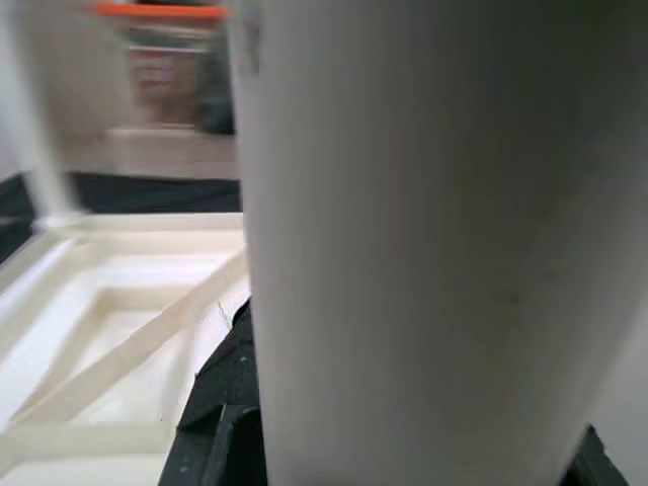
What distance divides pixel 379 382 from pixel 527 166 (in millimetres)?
31

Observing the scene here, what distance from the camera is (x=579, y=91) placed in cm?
3.7

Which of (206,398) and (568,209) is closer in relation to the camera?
(568,209)

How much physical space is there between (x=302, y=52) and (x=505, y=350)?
39mm

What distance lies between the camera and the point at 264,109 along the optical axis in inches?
1.74

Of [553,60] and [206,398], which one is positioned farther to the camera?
[206,398]

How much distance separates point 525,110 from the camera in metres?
0.037

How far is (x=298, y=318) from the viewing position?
0.053m

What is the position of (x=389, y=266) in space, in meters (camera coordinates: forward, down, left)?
(0.045, 0.003, -0.007)

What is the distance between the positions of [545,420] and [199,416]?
5.0 centimetres

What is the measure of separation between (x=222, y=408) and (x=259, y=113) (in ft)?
0.150

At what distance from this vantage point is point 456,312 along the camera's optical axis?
0.046 m

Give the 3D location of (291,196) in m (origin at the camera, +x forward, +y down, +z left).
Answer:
(0.046, -0.004, 0.004)

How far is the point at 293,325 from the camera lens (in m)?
0.054

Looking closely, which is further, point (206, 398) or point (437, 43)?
point (206, 398)

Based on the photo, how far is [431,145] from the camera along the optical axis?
3.9 centimetres

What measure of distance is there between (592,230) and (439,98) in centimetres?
2.1

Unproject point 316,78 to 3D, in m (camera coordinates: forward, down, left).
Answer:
(0.040, -0.015, 0.001)

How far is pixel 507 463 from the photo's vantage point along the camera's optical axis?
58mm

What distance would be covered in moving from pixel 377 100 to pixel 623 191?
0.087 feet

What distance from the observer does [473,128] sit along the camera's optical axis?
0.126ft
